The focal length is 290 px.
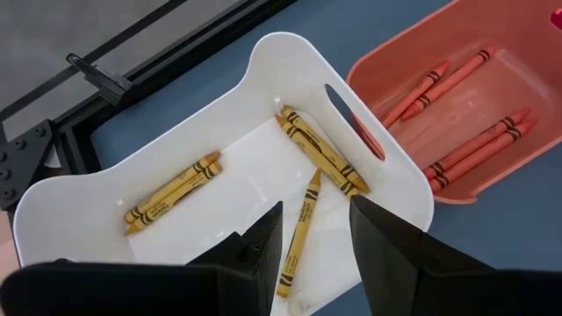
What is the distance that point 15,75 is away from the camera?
1.497 meters

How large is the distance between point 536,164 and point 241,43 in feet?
0.840

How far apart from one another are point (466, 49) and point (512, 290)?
23.9 centimetres

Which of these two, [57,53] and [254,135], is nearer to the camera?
[254,135]

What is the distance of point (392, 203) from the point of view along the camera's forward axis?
18.0cm

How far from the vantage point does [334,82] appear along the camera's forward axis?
0.512 ft

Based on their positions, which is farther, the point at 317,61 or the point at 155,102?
the point at 155,102

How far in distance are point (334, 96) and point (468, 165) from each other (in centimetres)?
10.5

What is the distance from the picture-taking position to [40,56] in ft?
4.919

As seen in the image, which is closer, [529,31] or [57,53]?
[529,31]

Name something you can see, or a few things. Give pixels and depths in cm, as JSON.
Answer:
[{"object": "white bin", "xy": [262, 79], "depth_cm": 19.3}]

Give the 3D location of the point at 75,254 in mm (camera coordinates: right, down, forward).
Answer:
(-130, 58, 176)

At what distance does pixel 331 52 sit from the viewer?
0.251 m

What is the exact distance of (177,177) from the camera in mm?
226

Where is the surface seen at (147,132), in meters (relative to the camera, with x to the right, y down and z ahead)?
(-0.125, -0.026, 0.259)

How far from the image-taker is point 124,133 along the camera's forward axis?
26.2 centimetres

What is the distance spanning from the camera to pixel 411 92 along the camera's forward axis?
21.6 centimetres

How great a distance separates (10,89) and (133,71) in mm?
1792
